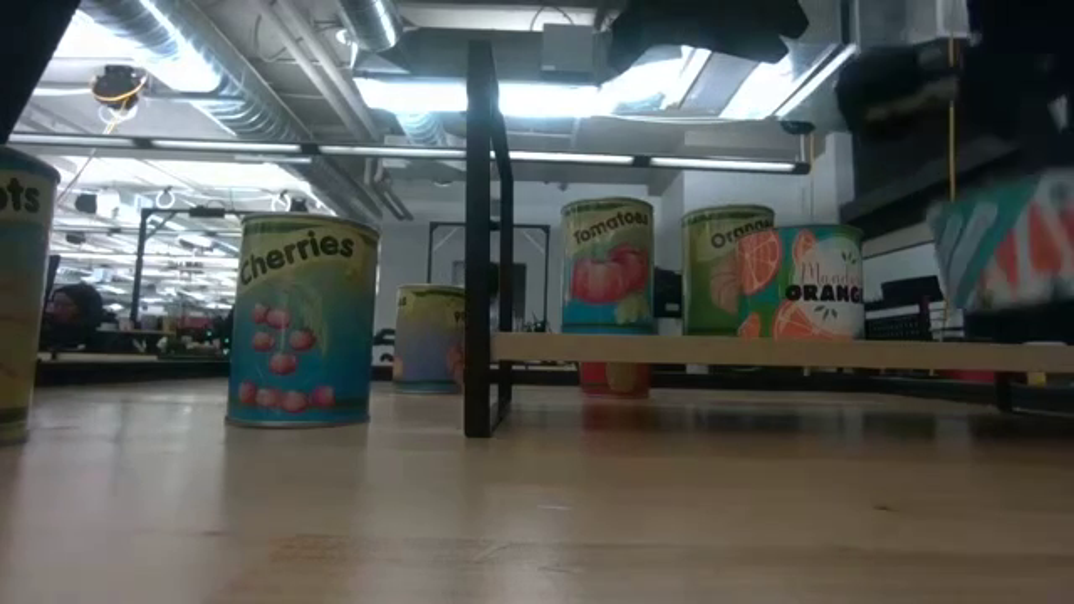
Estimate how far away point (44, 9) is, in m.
0.370
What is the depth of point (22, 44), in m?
0.369
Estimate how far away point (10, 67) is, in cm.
36.9
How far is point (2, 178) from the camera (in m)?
0.379
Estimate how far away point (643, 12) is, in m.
0.323
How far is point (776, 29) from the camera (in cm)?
28.2
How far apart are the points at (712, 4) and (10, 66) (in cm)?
45.7
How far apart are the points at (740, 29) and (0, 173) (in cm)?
49.3
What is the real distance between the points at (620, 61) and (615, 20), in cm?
2.4
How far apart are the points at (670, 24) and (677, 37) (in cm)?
1.0
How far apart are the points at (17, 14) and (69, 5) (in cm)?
3.2
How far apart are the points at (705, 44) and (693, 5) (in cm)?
2.2
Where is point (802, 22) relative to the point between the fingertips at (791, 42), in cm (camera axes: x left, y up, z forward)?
0.0, 0.4, -1.3
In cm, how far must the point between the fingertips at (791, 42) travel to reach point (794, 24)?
1.5
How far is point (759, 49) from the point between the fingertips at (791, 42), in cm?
1.6
